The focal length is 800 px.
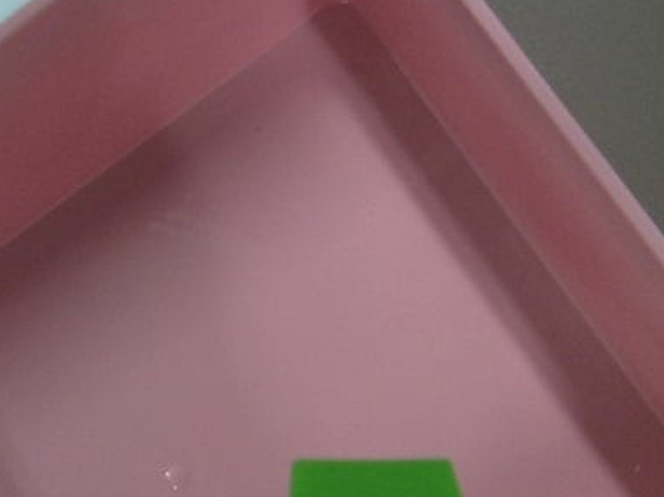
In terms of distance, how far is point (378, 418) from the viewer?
11.08 inches

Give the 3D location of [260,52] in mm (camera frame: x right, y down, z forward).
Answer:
(-26, -71, 292)

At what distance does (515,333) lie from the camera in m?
0.278

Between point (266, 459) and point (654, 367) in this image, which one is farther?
point (266, 459)

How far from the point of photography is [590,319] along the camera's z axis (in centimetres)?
27.4

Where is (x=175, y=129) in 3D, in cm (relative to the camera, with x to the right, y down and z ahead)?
(-5.8, -4.4, 29.7)

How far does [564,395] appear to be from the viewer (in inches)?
10.80

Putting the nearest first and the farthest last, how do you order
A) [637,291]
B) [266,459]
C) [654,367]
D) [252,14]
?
1. [637,291]
2. [654,367]
3. [252,14]
4. [266,459]

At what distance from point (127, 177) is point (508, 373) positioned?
0.509 feet

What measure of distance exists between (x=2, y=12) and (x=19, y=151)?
215 mm

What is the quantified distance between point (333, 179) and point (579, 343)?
4.02 inches

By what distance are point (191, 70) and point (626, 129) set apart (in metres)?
0.151

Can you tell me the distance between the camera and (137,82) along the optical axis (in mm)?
258

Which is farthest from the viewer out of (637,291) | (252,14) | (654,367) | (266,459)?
(266,459)

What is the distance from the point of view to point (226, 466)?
0.287m

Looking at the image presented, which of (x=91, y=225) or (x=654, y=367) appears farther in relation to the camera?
(x=91, y=225)

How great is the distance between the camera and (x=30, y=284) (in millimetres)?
300

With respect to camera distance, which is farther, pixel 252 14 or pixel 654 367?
pixel 252 14

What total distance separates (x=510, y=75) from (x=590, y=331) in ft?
0.392

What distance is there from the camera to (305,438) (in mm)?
284

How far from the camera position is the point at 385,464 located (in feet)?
0.503

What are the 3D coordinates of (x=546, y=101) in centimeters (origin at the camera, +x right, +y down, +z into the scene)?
(4.8, -3.3, 18.2)
